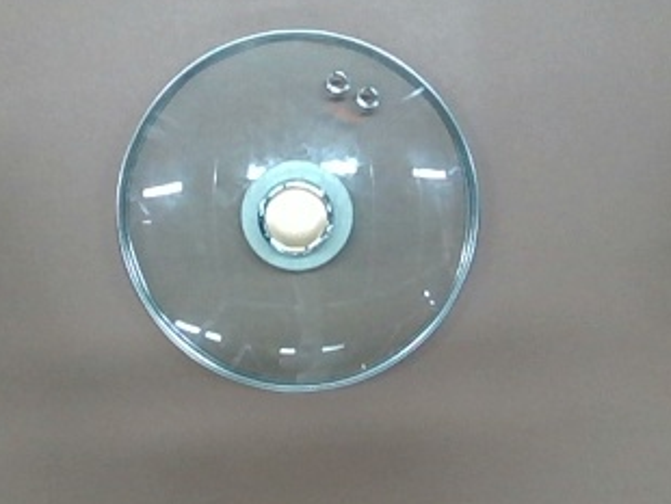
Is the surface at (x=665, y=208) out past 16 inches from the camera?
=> Yes.
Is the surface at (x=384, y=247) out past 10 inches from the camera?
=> Yes.
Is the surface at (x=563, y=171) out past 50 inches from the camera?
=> No.
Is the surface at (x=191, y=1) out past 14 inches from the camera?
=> Yes.
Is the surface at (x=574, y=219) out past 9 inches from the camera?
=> Yes.
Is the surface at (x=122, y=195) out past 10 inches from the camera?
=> Yes.
